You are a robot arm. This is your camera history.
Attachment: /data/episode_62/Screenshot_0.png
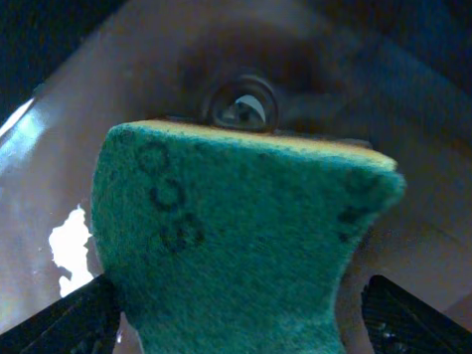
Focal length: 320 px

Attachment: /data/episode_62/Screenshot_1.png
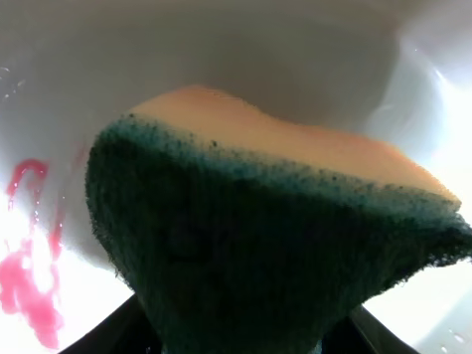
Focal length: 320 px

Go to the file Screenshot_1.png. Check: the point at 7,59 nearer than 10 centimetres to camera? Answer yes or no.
Yes
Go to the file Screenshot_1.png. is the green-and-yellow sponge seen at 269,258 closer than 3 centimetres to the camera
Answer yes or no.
No
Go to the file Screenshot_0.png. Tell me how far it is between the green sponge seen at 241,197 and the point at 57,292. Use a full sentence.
The Euclidean distance from the green sponge seen at 241,197 to the point at 57,292 measures 8.4 centimetres.
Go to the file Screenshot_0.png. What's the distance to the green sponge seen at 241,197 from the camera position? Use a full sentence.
The depth at the green sponge seen at 241,197 is 7.3 centimetres.
